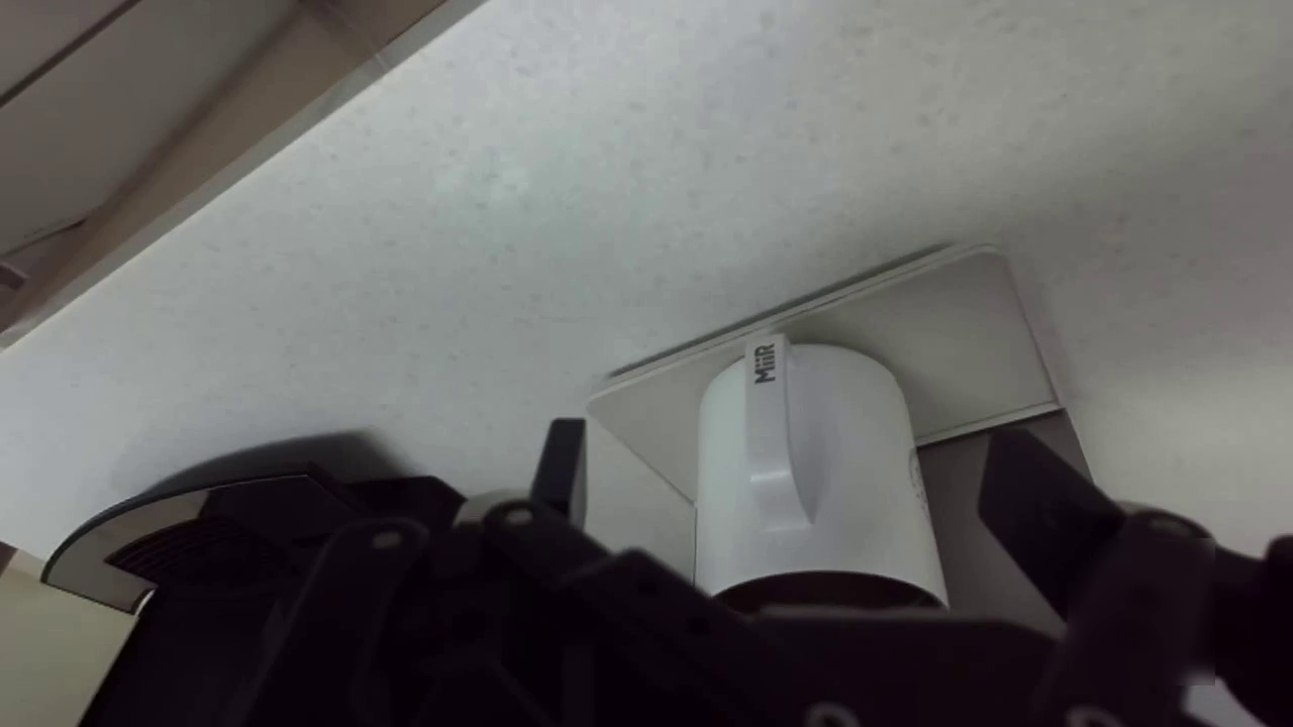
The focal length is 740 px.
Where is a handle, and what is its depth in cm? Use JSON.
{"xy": [779, 498], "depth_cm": 22.3}
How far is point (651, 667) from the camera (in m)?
0.08
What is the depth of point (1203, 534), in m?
0.12
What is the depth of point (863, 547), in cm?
22.5
